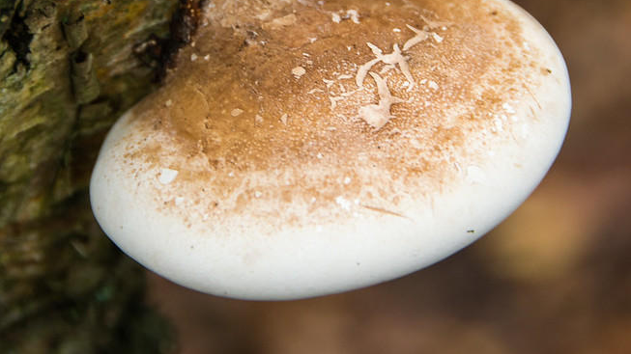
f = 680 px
**Question:** How far from the camera would you say the fungus cap is?
A: 23.6 centimetres B: 15.5 centimetres
**Answer:** B

